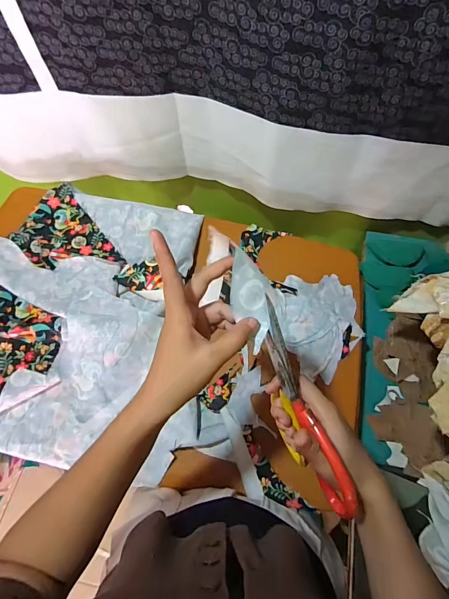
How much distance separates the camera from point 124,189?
991 mm

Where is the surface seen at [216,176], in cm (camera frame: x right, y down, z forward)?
(-1.7, -30.5, 84.5)

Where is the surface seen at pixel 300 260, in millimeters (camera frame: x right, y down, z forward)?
(155, -79, 689)

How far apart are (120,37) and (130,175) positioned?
350 millimetres

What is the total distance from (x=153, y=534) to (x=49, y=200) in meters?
0.631

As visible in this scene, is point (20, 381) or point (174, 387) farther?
point (20, 381)

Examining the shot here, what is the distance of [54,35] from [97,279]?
1.311 ft

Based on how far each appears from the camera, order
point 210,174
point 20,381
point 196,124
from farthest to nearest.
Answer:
point 210,174 > point 196,124 > point 20,381

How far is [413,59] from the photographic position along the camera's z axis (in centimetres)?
47.8

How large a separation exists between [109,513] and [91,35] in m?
0.661

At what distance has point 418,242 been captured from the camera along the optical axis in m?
0.803

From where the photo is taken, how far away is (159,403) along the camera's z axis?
289mm

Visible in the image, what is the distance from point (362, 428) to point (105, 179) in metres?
0.883

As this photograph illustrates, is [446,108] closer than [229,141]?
Yes

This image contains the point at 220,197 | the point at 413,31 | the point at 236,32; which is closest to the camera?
the point at 413,31

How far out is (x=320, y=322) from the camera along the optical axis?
2.035 ft

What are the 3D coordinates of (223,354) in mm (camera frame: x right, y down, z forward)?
(0, 45, 288)

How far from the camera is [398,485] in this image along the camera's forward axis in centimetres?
62.1

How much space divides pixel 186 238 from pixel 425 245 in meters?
0.571

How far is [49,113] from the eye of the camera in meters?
0.706

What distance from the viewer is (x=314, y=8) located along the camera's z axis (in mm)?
446

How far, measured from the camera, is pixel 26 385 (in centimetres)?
56.8
